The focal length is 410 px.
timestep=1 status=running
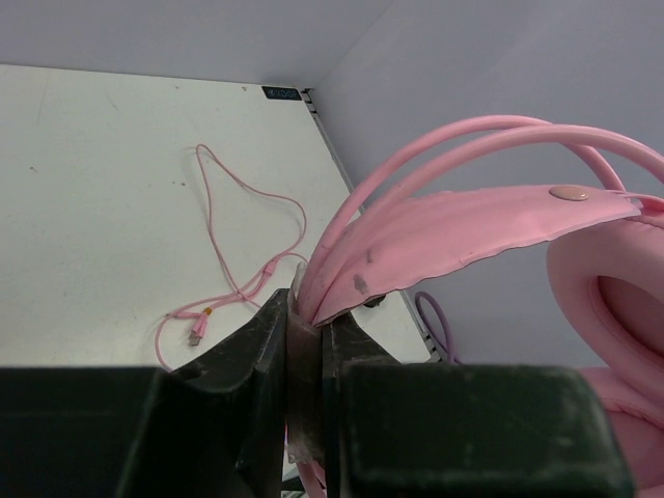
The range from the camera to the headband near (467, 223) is 11.5 centimetres.
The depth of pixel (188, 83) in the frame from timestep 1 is 76.8 centimetres.
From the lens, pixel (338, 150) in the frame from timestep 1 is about 102.1 centimetres away.
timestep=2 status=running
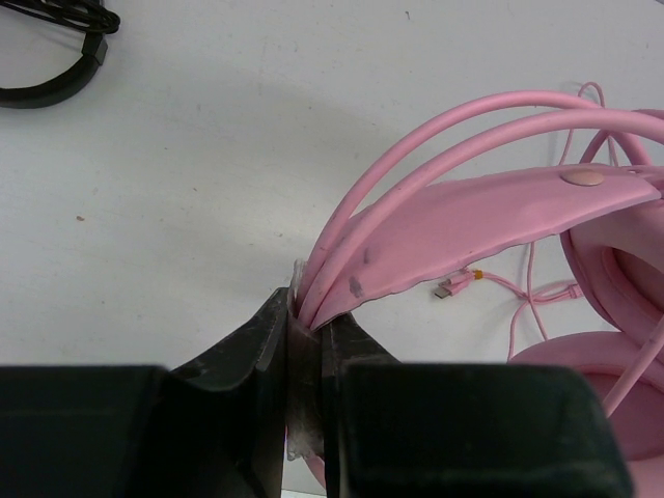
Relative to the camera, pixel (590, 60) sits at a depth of 51.8 centimetres.
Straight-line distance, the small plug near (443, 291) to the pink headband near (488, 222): 35.2 centimetres.
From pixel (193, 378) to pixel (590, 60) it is 63.7 centimetres.
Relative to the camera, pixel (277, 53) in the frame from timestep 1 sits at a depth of 83.0 centimetres.
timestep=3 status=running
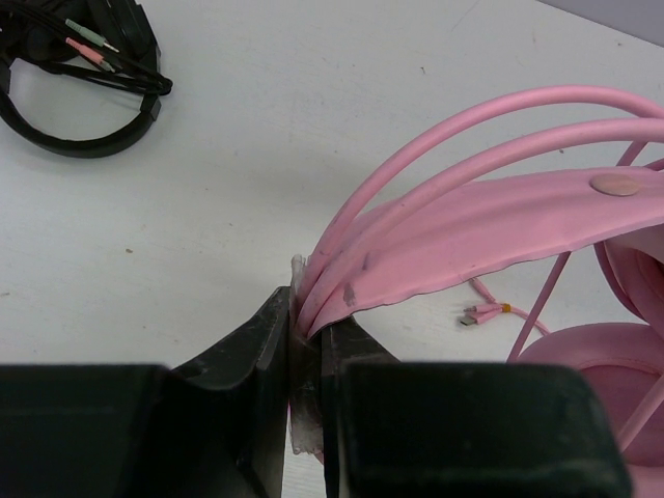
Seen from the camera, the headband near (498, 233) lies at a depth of 10.3 centimetres.
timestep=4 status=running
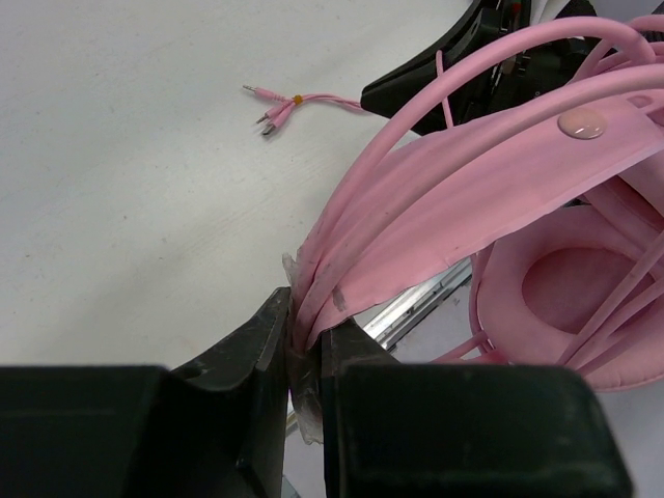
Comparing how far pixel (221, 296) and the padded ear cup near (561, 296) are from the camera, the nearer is the padded ear cup near (561, 296).
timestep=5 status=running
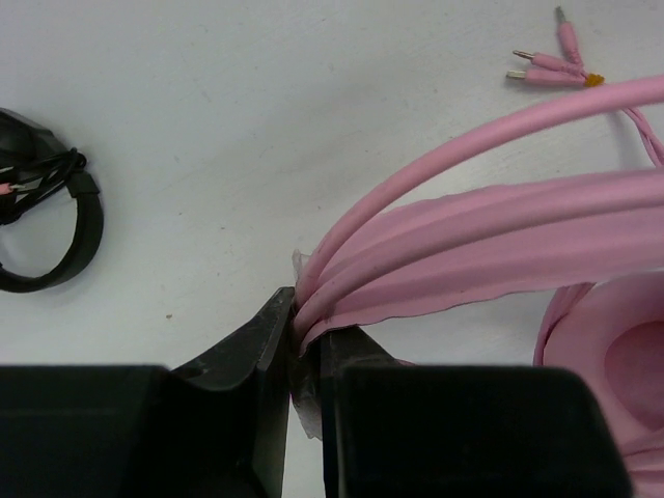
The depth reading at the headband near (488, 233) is 10.1 centimetres.
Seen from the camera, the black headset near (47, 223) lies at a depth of 43.6 centimetres.
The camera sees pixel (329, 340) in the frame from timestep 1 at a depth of 9.7 centimetres.
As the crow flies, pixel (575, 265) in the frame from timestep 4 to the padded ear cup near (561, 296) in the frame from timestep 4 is 1.6 centimetres.
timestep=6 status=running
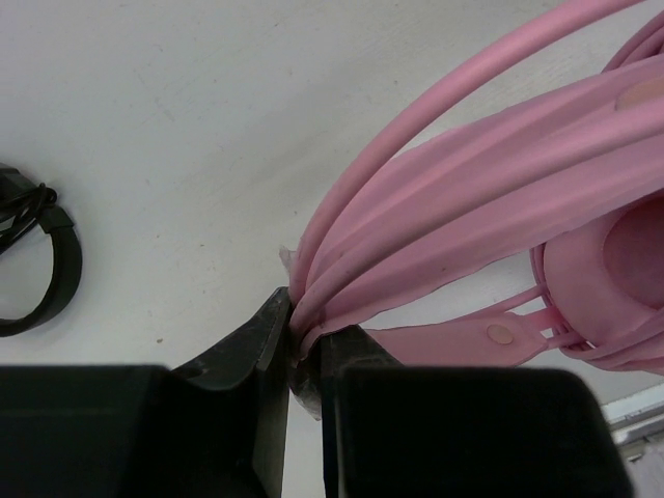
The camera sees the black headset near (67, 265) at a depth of 38.8 centimetres.
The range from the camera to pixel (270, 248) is 35.8 centimetres.
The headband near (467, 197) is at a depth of 9.8 centimetres.
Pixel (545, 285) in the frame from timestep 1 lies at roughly 76.9 centimetres from the camera.
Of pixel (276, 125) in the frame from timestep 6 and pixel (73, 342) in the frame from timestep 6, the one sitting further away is pixel (73, 342) in the frame from timestep 6.
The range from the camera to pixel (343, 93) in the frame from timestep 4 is 49.0 centimetres.
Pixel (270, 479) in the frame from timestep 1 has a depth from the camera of 8.7 centimetres.
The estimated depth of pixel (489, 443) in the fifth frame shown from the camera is 3.1 centimetres.
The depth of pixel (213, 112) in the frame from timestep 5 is 37.5 centimetres.
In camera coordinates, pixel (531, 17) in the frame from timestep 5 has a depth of 29.9 centimetres.
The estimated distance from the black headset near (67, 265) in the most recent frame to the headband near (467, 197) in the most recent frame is 40.5 centimetres.
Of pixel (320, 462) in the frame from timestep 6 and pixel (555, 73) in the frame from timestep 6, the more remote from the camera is pixel (320, 462) in the frame from timestep 6.
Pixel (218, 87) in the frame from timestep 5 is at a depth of 37.2 centimetres.
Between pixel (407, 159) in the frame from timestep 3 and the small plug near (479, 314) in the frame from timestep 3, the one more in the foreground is pixel (407, 159) in the frame from timestep 3.
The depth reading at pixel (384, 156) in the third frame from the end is 11.5 centimetres.
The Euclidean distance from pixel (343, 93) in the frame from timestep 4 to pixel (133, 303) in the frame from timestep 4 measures 33.5 centimetres.
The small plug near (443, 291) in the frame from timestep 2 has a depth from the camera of 45.2 centimetres.
